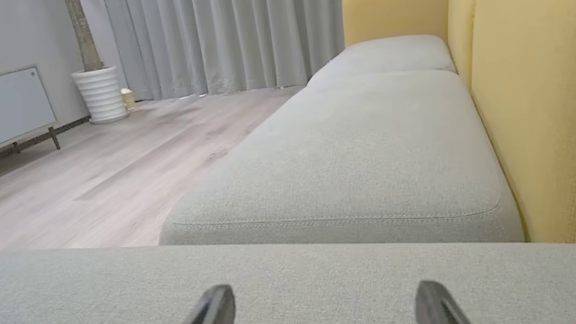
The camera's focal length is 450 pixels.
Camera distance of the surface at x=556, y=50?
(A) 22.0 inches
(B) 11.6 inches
(A) 22.0 inches
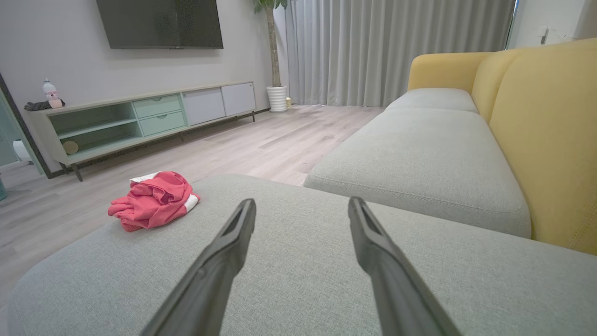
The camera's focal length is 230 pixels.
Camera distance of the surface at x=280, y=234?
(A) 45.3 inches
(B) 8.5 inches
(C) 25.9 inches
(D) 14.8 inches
(D) 14.8 inches
